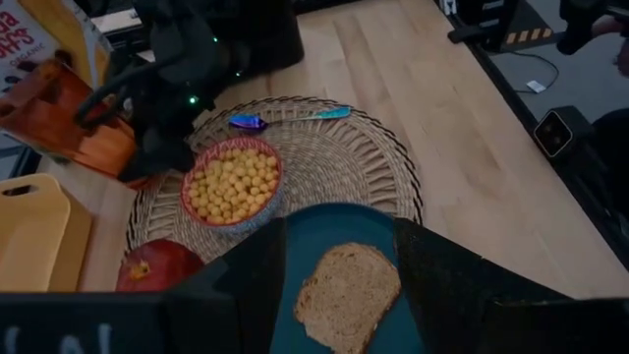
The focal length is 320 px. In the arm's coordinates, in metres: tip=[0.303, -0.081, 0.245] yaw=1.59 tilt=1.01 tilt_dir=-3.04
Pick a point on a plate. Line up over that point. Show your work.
Plate: at (314, 236)
Where the gripper would land: below the image
Error right in the image ~ -0.044 m
Error up in the image ~ 0.118 m
Image right, in the arm's axes = (cos(yaw), sin(yaw)) = (cos(1.59), sin(1.59)) = (-0.019, 1.000)
Image up, in the arm's axes = (-sin(yaw), cos(yaw)) = (-1.000, -0.019)
Move = error right * image right + error up * image up = -0.044 * (-0.019, 1.000) + 0.118 * (-1.000, -0.019) = (-0.117, -0.046) m
Target = tip + move = (0.303, -0.081) + (-0.117, -0.046) = (0.186, -0.127) m
Length of the move = sqrt((-0.117)**2 + (-0.046)**2) = 0.126 m
Lined up to begin with (within 0.02 m)? 0.126 >= 0.02, so no
